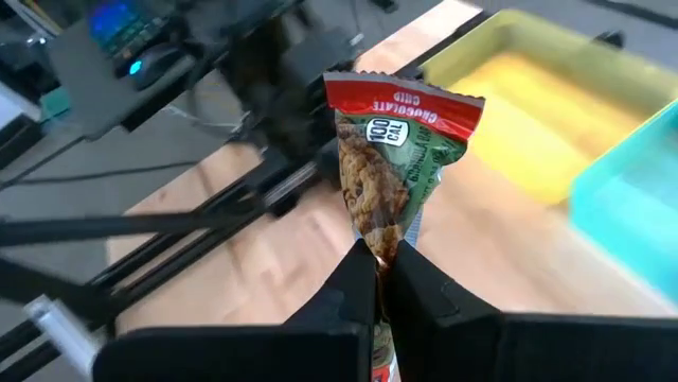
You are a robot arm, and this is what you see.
(1) Depth-wise, point (118, 168) or the red-topped granola bar wrapper at (394, 159): which comes first?
Solution: The red-topped granola bar wrapper at (394, 159).
(2) How far from the camera would you say point (165, 288) is, in m?
Solution: 0.49 m.
(3) Given point (515, 29) and point (469, 272), return the one closer to the camera.
Solution: Point (469, 272).
(4) What's the distance to point (423, 237) from the camera position, in m?
Solution: 0.42 m.
(5) Please tell me whether point (21, 176) or point (557, 116) is farther from the camera.
Solution: Point (21, 176).
(6) Measure how far the red-topped granola bar wrapper at (394, 159) and point (423, 237) are from each other. Measure in m.
Solution: 0.34 m.
